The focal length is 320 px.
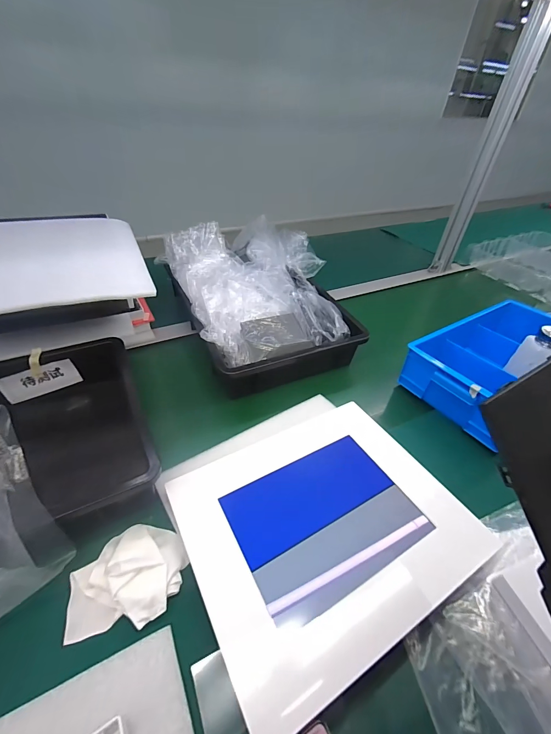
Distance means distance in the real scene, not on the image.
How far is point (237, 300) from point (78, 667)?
480 mm

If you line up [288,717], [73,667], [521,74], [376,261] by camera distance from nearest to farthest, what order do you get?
[288,717]
[73,667]
[521,74]
[376,261]

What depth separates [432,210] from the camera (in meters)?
0.914

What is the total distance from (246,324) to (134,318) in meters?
0.246

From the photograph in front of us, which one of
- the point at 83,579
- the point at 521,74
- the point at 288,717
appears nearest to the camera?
the point at 288,717

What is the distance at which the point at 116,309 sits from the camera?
53.9 centimetres

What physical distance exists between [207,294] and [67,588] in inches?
16.96

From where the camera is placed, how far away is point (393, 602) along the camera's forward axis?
1.025ft

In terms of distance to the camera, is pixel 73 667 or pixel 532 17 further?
pixel 532 17

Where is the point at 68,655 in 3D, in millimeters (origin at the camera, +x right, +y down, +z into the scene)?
(-188, 263, 294)

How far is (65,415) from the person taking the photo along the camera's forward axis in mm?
544

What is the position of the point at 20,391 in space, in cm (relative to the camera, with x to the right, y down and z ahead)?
(-39.3, 3.8, 49.8)

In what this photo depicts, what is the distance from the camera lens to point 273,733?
0.244m

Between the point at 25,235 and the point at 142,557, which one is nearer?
the point at 142,557

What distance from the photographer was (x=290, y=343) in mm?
544

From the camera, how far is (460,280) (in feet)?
3.331

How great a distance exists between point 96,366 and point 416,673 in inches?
22.15

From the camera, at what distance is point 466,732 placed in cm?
27.6

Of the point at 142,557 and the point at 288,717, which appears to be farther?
the point at 142,557

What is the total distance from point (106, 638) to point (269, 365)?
374 mm

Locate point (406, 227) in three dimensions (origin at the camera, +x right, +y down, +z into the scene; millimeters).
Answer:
(471, -498, 1156)

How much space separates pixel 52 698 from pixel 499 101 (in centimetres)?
121.2

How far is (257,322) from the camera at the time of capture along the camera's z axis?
0.550m
